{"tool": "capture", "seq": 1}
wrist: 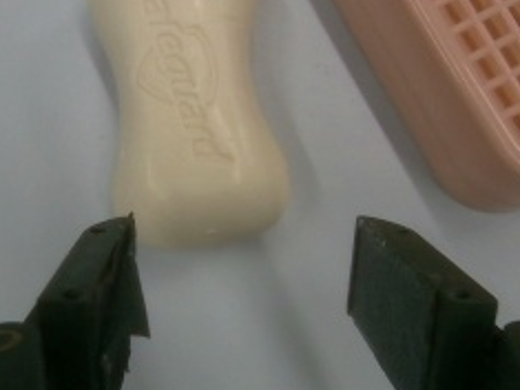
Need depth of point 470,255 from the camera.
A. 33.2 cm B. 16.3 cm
B.
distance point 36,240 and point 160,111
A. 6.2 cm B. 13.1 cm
A.
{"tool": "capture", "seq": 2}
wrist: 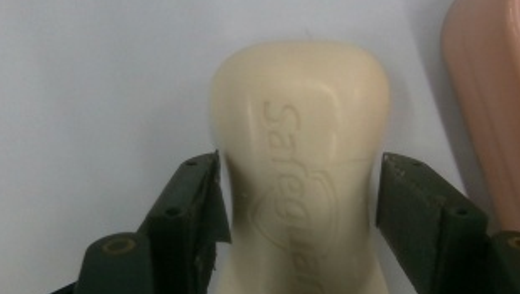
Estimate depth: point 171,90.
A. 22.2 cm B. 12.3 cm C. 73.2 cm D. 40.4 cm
B.
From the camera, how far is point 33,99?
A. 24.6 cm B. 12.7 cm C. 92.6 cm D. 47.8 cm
B.
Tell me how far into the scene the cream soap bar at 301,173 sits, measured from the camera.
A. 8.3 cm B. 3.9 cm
A.
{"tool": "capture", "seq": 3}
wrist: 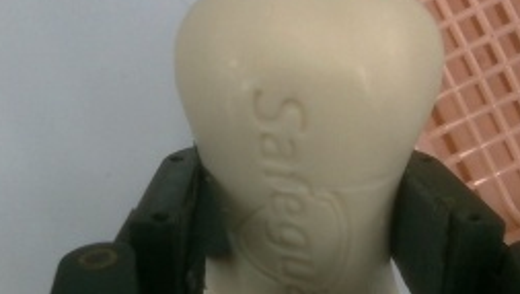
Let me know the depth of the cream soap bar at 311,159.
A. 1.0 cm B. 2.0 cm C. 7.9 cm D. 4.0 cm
C.
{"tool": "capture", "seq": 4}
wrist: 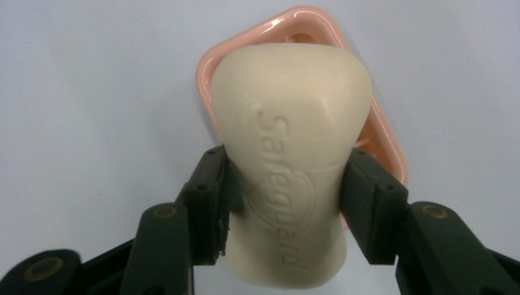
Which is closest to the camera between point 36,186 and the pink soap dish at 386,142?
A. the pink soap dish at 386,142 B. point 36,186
A.
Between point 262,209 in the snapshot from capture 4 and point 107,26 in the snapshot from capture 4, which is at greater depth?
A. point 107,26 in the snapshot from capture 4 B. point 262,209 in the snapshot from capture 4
A.
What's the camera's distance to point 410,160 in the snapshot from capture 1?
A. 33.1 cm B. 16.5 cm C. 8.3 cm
B.
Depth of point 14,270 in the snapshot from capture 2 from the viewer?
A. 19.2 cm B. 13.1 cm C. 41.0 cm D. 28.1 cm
B.
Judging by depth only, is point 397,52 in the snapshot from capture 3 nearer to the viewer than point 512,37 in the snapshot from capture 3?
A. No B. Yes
B.
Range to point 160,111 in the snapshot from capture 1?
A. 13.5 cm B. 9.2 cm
A.
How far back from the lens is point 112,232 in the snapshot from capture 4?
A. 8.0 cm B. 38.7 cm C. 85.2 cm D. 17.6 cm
D.
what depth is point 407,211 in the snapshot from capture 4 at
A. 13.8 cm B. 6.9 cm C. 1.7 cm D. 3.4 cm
B.
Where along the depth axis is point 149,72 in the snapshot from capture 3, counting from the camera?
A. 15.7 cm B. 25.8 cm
A.
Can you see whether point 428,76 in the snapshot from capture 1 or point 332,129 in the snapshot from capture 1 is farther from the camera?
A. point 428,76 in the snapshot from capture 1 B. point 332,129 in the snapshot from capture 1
B.
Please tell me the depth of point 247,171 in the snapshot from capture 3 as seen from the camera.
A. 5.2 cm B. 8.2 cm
B.
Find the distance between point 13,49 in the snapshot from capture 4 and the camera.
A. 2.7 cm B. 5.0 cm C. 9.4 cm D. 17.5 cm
D.
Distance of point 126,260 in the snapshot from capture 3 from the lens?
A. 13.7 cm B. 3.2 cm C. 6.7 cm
C.
